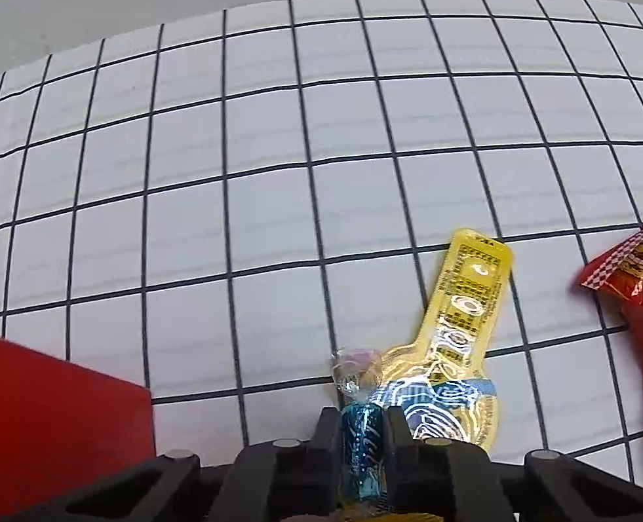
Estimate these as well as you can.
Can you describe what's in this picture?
A black gripper is at a blue shiny wrapped item beside a yellow package on a white surface with dark grid lines, with red objects at the left and right edges.

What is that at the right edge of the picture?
A shiny red wrapper or packet

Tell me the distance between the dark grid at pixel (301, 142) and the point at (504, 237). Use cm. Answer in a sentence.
My estimate is 8.8cm.

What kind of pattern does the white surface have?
It has a grid of dark crossing lines.

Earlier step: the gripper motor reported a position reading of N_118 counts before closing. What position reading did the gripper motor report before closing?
The gripper motor reported N_118 counts before closing.

